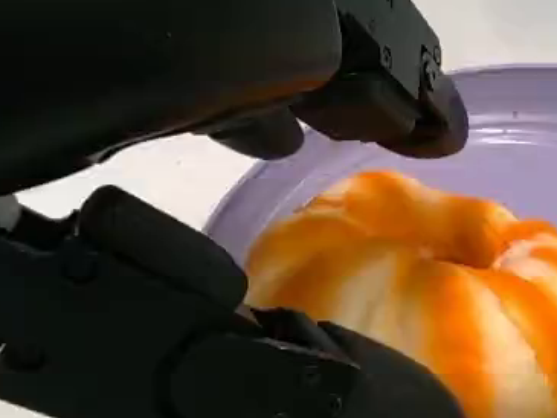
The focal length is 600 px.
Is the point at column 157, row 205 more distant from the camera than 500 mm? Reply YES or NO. NO
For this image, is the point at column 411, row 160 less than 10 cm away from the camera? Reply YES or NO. NO
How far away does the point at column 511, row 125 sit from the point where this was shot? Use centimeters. roughly 23.8 cm
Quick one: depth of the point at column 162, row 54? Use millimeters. roughly 66 mm
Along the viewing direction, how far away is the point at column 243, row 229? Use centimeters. roughly 23.5 cm
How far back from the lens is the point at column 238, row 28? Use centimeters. roughly 7.3 cm
